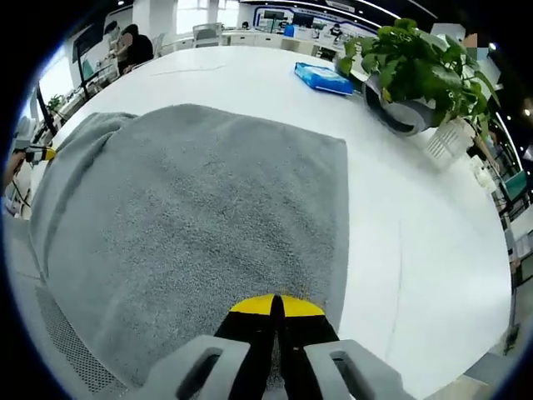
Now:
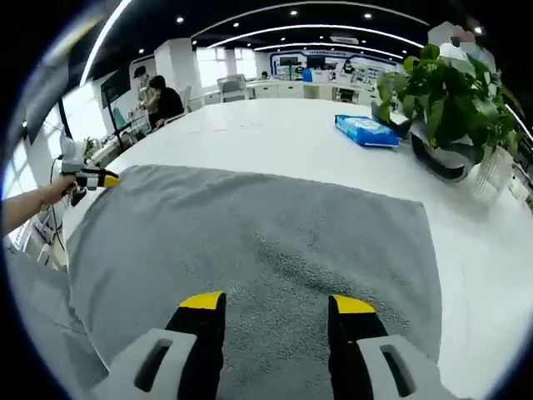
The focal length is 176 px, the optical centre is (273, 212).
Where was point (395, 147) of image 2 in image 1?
[348, 96]
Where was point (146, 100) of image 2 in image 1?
[116, 49]
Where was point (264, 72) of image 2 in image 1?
[245, 23]
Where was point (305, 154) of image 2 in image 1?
[253, 89]
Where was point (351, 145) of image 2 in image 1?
[306, 89]
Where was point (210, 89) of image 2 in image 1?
[184, 36]
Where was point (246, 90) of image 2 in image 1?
[221, 37]
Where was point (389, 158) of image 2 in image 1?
[338, 103]
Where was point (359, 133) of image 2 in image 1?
[313, 78]
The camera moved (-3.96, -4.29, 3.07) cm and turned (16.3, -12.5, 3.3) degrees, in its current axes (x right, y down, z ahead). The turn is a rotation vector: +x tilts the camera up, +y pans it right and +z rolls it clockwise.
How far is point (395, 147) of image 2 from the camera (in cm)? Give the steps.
In image 1: (348, 96)
Lens distortion: too large to triangulate
Estimated depth ≈ 32.9 cm
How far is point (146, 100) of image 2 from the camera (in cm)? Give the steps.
In image 1: (116, 49)
Lens distortion: too large to triangulate
Estimated depth ≈ 135.6 cm
